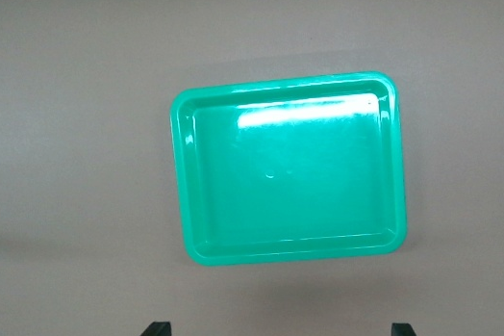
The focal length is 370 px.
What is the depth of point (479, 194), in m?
0.558
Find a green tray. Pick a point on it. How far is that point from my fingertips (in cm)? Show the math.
Where the fingertips would meet: pixel (282, 332), depth ≈ 16.4 cm
Green tray: pixel (289, 165), depth ≈ 56.8 cm
Forward = object depth - fingertip depth = 56.8 - 16.4 = 40.4 cm
Right of the fingertips ≈ -1.5 cm
Down from the fingertips ≈ -10.1 cm
Distance = √(forward² + right² + down²) = √(40.4² + (-1.5)² + (-10.1)²) = 41.7 cm
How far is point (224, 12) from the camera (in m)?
0.553
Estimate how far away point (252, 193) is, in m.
0.574
